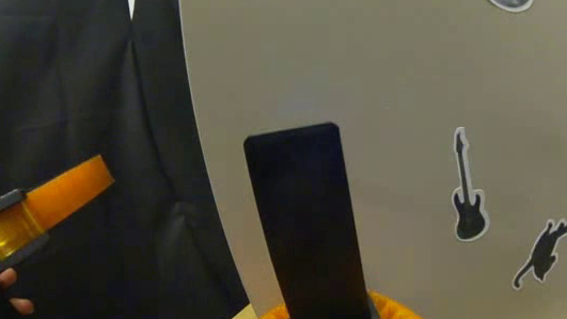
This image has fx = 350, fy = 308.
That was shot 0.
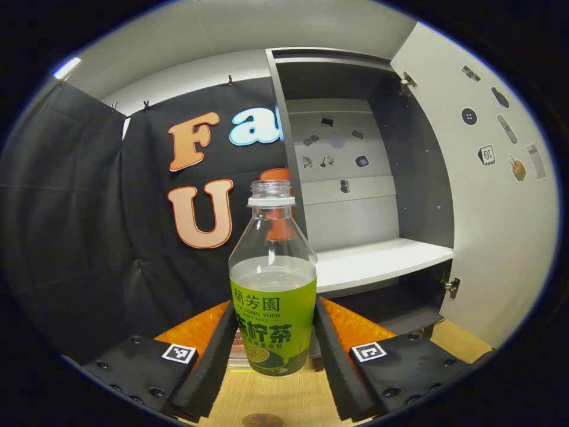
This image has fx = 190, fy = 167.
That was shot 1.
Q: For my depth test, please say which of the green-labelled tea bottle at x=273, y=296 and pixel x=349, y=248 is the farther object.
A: pixel x=349, y=248
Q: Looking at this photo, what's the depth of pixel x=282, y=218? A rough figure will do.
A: 4 inches
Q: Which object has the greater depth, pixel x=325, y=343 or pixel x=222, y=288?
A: pixel x=222, y=288
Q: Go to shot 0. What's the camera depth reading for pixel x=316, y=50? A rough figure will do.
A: 5 inches
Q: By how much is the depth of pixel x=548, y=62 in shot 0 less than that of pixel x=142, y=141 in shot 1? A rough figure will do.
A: 24 inches
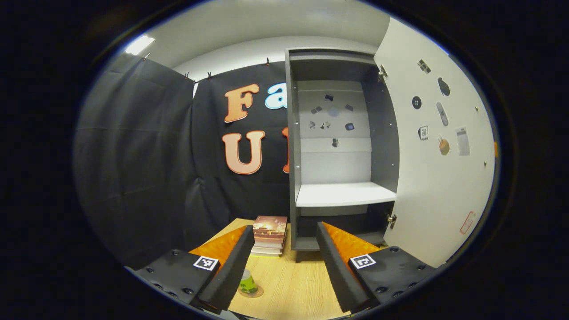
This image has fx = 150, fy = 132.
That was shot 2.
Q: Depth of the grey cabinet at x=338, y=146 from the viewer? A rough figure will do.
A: 25 inches
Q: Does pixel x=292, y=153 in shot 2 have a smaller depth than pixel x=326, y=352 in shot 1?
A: nope
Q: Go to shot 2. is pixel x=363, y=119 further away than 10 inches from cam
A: yep
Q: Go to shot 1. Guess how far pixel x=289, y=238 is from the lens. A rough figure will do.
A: 4 inches
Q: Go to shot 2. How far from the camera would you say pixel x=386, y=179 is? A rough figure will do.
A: 18 inches
